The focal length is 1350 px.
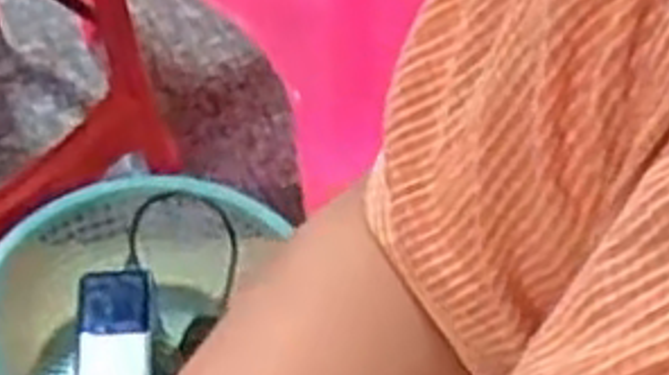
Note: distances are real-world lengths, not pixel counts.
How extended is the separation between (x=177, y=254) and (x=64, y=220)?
8.4 centimetres

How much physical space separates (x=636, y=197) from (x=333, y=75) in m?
0.778

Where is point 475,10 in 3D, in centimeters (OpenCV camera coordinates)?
(3.9, -4.9, 37.0)

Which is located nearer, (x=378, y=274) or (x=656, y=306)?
(x=656, y=306)

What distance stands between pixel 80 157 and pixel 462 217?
2.527 ft

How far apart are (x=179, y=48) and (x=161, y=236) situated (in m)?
0.411

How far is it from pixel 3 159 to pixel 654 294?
1.038 m

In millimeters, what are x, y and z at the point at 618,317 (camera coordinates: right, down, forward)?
(58, 27, 280)

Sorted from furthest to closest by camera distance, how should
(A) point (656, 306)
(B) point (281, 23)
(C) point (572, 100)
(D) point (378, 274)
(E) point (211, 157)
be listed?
(E) point (211, 157), (B) point (281, 23), (D) point (378, 274), (C) point (572, 100), (A) point (656, 306)

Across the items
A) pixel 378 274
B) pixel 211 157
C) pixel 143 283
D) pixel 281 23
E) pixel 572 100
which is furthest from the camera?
pixel 211 157

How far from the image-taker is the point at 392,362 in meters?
0.400

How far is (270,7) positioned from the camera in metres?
1.035

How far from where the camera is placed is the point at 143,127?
116.4cm

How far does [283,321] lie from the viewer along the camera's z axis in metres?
0.394

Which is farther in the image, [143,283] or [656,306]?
[143,283]

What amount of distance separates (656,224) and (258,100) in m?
1.021

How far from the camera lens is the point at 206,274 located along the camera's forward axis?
3.140 feet

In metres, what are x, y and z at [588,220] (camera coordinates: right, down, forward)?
(0.060, 0.008, 0.322)

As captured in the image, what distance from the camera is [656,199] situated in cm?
27.9

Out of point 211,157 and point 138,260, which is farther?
point 211,157

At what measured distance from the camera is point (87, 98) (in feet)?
4.172

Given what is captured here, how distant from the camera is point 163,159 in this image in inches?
48.00

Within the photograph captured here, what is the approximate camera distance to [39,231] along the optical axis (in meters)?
0.910
